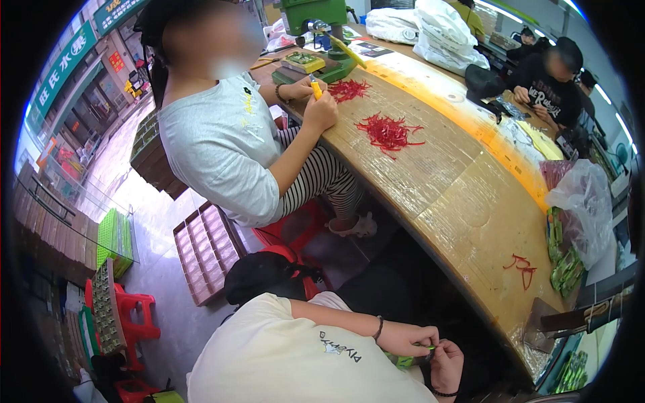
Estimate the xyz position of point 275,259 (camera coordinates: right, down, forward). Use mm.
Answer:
(-193, 178, 693)

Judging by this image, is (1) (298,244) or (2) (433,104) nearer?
(2) (433,104)

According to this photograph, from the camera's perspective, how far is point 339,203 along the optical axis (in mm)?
826

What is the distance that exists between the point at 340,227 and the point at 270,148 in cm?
57.1

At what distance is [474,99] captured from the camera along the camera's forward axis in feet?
1.62

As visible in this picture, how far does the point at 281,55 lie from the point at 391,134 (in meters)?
0.77

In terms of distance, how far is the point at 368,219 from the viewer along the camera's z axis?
0.99m

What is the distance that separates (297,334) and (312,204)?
1.04 meters

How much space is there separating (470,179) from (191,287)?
1.59 meters

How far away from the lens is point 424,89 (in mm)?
536

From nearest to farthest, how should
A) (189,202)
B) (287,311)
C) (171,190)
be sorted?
(287,311)
(171,190)
(189,202)

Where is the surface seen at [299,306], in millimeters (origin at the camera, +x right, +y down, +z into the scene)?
(-59, 182, 354)

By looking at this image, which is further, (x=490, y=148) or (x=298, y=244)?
(x=298, y=244)

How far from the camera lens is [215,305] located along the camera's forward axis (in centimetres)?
108.7

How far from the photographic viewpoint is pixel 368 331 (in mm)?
313

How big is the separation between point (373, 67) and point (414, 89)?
0.660 feet

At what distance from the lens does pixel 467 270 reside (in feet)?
1.00

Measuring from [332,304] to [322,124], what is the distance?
0.44m

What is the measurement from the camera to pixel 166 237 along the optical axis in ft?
4.63

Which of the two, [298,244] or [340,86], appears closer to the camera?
[340,86]

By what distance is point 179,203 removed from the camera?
1.57 meters

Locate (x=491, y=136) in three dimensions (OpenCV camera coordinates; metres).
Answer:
(0.457, -0.206, 0.427)

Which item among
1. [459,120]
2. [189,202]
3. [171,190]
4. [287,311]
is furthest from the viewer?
[189,202]
